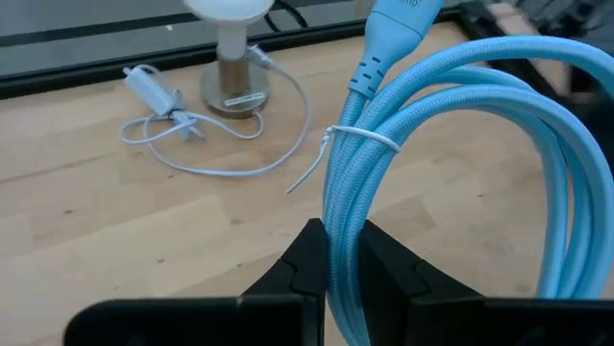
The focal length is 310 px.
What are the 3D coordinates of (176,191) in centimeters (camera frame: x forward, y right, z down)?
(37.5, -16.1, 1.9)

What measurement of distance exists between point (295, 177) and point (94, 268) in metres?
0.246

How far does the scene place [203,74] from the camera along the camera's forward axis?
438 millimetres

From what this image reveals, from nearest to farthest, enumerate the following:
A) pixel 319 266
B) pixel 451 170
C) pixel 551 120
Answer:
pixel 319 266, pixel 551 120, pixel 451 170

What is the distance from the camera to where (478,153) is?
485mm

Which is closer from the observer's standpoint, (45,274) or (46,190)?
(45,274)

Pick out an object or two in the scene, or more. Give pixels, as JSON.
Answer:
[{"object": "white twist tie", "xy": [361, 131]}]

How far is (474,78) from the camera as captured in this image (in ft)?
0.333

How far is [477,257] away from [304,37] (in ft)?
1.383

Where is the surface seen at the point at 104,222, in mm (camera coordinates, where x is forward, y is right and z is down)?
(345, -230, 52)

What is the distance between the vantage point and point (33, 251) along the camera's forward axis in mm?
321

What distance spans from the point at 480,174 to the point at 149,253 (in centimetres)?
46.2

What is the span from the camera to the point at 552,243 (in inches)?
4.74

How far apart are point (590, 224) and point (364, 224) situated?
0.298ft

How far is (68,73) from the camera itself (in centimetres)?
40.0

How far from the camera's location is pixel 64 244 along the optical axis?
0.329 meters

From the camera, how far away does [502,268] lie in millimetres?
406

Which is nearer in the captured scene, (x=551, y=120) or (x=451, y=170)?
(x=551, y=120)
